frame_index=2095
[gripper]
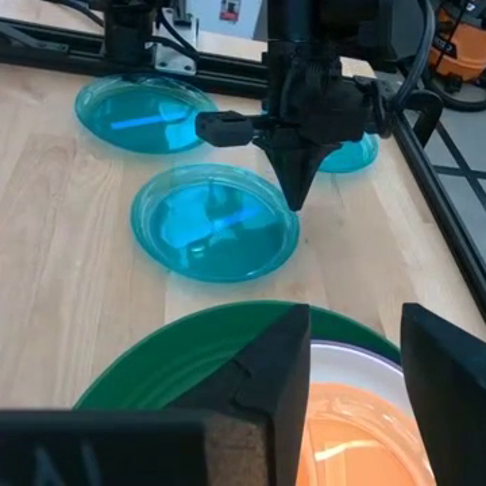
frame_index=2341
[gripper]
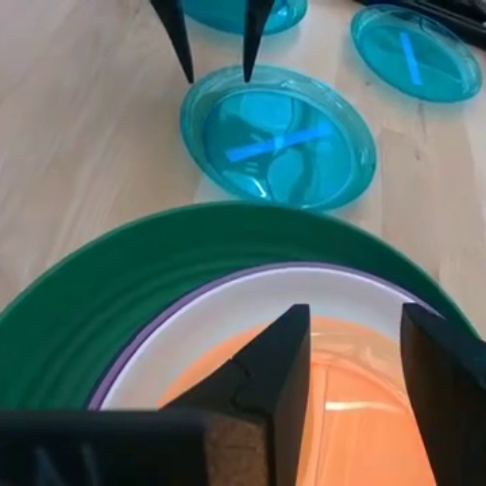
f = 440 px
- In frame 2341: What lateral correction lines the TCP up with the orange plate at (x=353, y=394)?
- 1.0 cm right
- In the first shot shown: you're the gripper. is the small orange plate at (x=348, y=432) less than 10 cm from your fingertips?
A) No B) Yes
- A)
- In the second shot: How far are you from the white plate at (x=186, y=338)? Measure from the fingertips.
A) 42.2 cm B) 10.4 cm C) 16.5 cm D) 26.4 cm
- B)
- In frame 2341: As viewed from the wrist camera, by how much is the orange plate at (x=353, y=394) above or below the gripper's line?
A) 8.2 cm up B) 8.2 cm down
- B)
